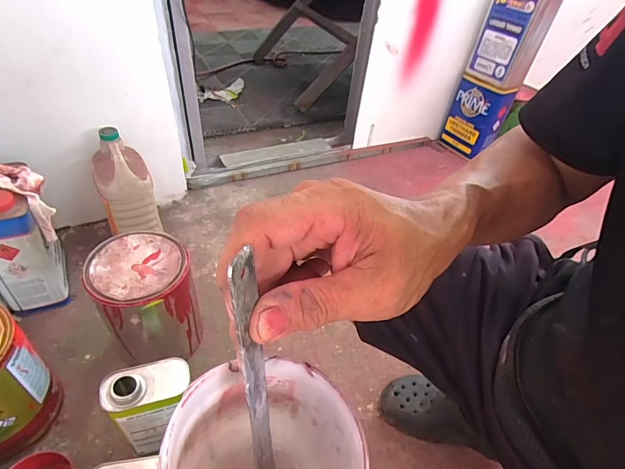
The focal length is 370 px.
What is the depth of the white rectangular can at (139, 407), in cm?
54.8
